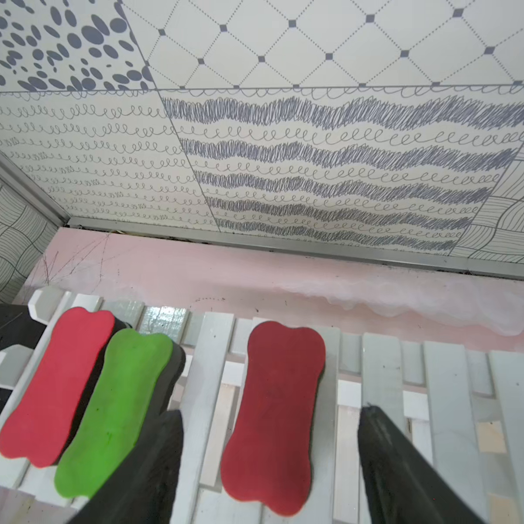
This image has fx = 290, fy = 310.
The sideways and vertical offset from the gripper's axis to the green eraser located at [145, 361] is 2 inches to the left and 1 inch down.
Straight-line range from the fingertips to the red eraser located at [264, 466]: 2 inches.
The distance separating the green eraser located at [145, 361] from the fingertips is 3 inches.
